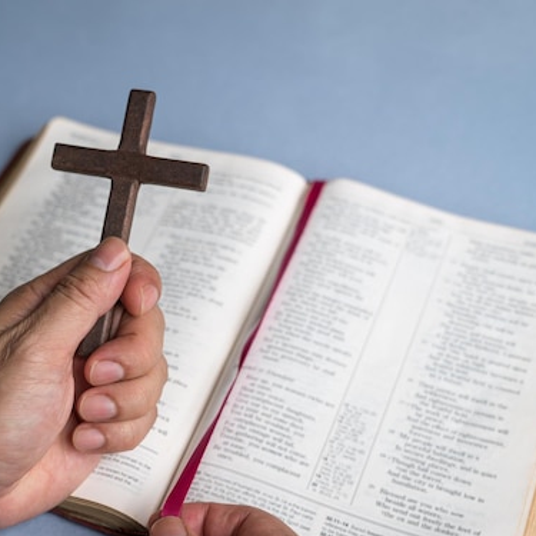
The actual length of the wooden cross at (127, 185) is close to 0.102 metres.
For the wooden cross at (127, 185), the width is 0.058 metres.
